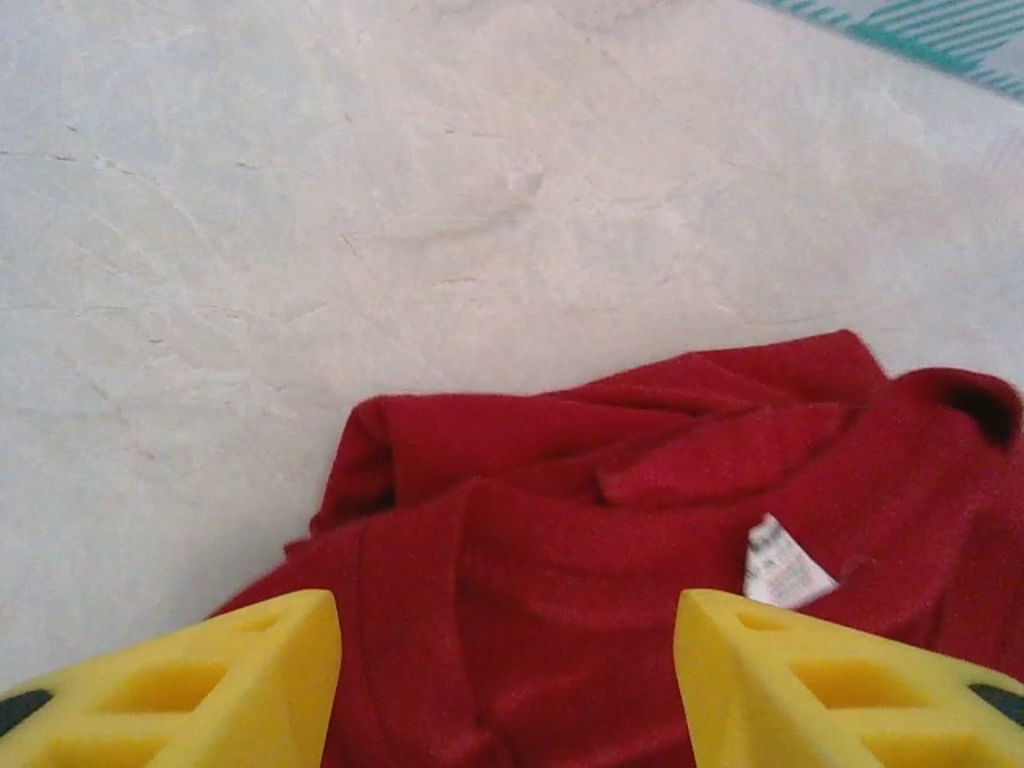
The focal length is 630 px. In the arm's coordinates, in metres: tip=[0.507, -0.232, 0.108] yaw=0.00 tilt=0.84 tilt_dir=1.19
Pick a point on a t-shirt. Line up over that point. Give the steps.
T-shirt: pixel (544, 544)
Where the gripper would land: (438, 616)
Gap right in the picture: about 0.023 m
Gap up in the picture: about 0.014 m
Picture right, in the arm's axes = (cos(yaw), sin(yaw)) = (cos(0.00), sin(0.00)) = (1.000, 0.000)
Picture up, in the arm's axes = (-sin(yaw), cos(yaw)) = (0.000, 1.000)
Move = gap right * picture right + gap up * picture up = 0.023 * (1.000, 0.000) + 0.014 * (0.000, 1.000) = (0.023, 0.014) m
New position = tip + move = (0.507, -0.232) + (0.023, 0.014) = (0.530, -0.218) m
Distance to move = sqrt(0.023^2 + 0.014^2) = 0.027 m
Lined up before moving (within 0.02 m)? 0.027 >= 0.02, so no
